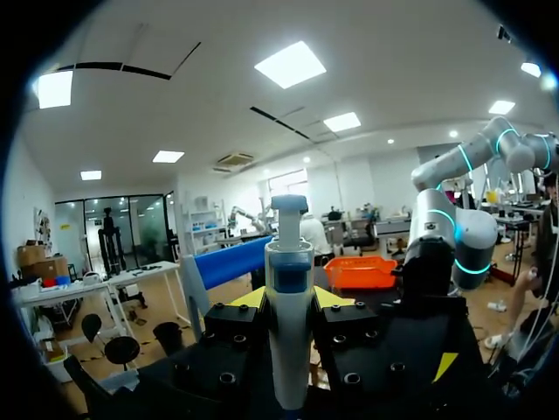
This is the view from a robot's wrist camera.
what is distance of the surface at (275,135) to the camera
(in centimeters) About 334.8 cm.
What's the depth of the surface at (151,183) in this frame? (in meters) About 4.458 m from the camera.
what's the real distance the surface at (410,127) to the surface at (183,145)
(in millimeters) ~4587 mm
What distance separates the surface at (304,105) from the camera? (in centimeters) The depth is 239.3 cm.
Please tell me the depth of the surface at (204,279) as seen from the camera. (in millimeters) 308 mm from the camera.
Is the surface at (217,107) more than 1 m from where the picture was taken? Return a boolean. true
